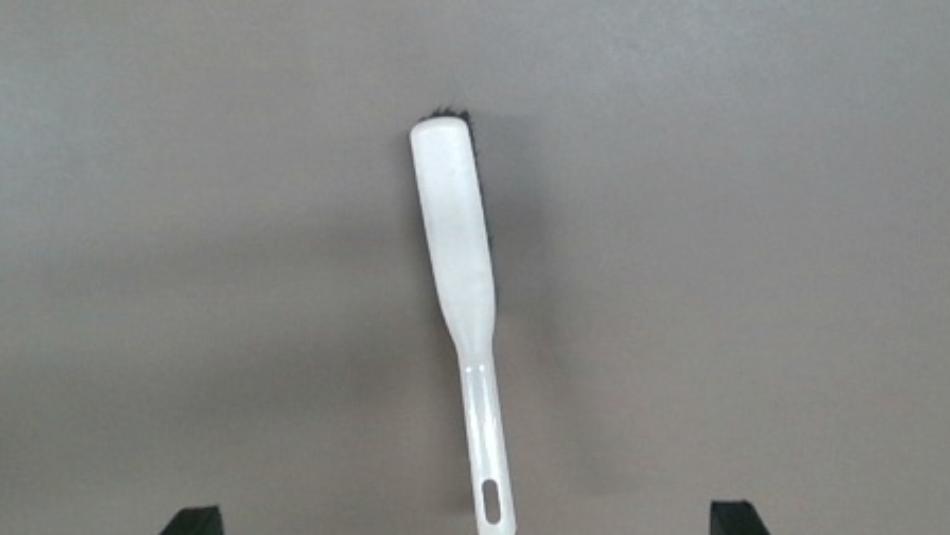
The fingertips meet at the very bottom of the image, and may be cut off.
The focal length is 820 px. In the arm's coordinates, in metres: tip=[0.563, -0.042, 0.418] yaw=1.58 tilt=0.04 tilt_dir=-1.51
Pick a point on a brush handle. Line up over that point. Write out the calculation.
Brush handle: pixel (497, 523)
Where the gripper would land: (523, 232)
Error right in the image ≈ -0.018 m
Error up in the image ≈ -0.178 m
Image right, in the arm's axes = (cos(yaw), sin(yaw)) = (cos(1.58), sin(1.58)) = (-0.009, 1.000)
Image up, in the arm's axes = (-sin(yaw), cos(yaw)) = (-1.000, -0.009)
Move = error right × image right + error up × image up = -0.018 × (-0.009, 1.000) + (-0.178) × (-1.000, -0.009) = (0.178, -0.016) m
Goal = tip + move = (0.563, -0.042) + (0.178, -0.016) = (0.741, -0.058) m
Length of the move = √(0.178² + (-0.016)²) = 0.179 m
Lined up before moving (within 0.02 m)? 0.179 ≥ 0.02, so no
